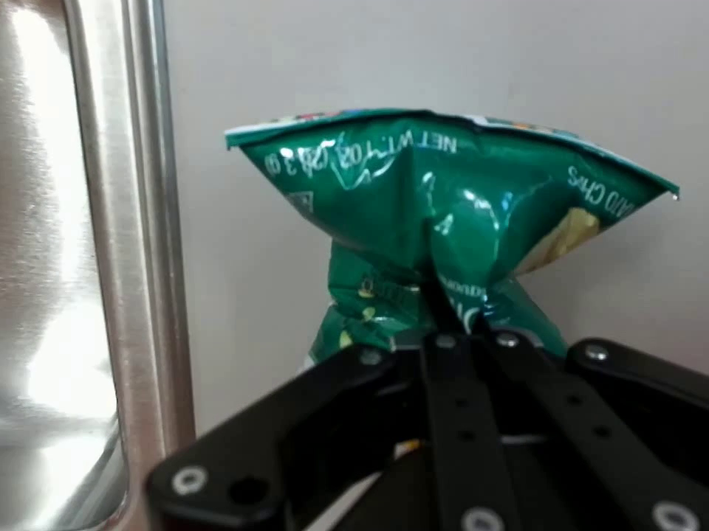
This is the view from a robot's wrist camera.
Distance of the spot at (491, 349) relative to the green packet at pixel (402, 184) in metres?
about 0.045 meters
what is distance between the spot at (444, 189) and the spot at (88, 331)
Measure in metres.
about 0.293 meters
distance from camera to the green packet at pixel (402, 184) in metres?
about 0.135 meters
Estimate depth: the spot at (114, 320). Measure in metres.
about 0.234 meters
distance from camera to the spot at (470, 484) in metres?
about 0.076 meters
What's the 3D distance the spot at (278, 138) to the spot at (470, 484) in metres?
about 0.090 meters
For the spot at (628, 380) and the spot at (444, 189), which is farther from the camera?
the spot at (444, 189)
